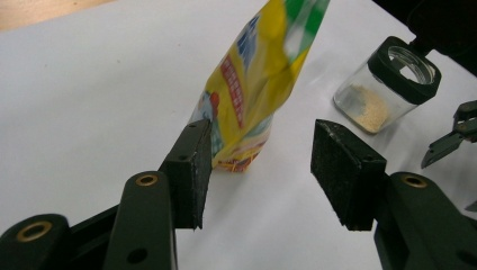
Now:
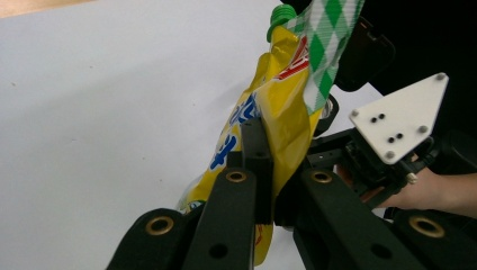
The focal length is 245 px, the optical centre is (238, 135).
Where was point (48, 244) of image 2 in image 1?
hidden
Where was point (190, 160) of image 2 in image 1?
[281, 133]
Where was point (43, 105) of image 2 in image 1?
[144, 79]
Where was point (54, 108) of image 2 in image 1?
[153, 83]
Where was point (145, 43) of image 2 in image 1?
[223, 22]
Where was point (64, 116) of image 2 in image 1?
[163, 90]
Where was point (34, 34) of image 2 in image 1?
[128, 17]
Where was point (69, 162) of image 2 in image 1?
[173, 132]
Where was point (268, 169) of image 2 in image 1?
on the gripper
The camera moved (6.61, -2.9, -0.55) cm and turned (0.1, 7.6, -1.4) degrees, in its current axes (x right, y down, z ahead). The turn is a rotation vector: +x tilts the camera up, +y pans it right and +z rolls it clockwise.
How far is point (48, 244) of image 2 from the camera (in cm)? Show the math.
Same point in image 1: hidden, so can't triangulate
Estimated depth ≈ 19.1 cm
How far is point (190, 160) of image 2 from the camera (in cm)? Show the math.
Same point in image 1: (281, 133)
Lens distortion: small
Without the rotation = (281, 133) rotated by (-0.1, -7.6, 1.4) degrees = (248, 134)
Parallax in x = 248 − 190 = 58 px
Pixels from centre = 248 − 238 = 10 px
Depth = (focal length × move right − pixels from centre × move ahead) ÷ parallax = (245 × 6.61 − 10 × (-0.55)) ÷ 58 = (1619.45 − (-5.5)) ÷ 58 = 1624.95 ÷ 58 = 28.0 cm
